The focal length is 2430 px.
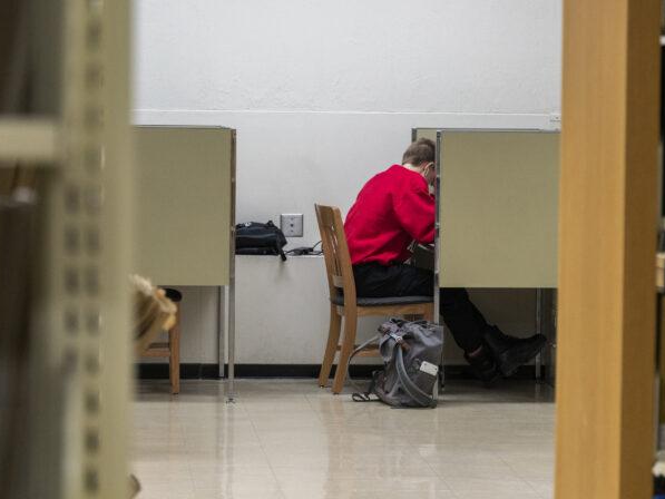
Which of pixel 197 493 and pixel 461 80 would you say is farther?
pixel 461 80

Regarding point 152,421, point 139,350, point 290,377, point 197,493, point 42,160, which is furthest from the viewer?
point 290,377

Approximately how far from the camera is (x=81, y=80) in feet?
6.98

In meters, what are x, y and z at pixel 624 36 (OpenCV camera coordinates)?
(0.49, -0.36, 4.10)

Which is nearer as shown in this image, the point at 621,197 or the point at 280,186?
the point at 621,197

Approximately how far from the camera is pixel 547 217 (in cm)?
1128

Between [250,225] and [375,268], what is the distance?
1.14 meters

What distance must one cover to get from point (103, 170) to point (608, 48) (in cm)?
221

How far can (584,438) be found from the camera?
4606 mm

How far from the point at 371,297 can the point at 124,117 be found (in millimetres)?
9215

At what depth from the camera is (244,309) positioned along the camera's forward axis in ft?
41.0

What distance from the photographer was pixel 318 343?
41.2 feet

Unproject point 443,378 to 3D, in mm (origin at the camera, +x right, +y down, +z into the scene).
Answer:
(567, 655, 12348)

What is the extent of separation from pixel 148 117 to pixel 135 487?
28.5ft

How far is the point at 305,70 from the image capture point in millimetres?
12665

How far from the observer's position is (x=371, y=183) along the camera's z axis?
11.6 meters

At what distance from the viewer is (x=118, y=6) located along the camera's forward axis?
2230 millimetres

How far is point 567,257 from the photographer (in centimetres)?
484

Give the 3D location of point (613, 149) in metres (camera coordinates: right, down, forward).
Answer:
(0.49, -0.17, 4.22)

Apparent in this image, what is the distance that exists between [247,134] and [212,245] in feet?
5.69

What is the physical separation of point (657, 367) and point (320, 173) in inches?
337

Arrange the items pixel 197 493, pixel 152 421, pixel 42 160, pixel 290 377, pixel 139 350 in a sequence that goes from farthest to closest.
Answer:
pixel 290 377 → pixel 152 421 → pixel 197 493 → pixel 139 350 → pixel 42 160
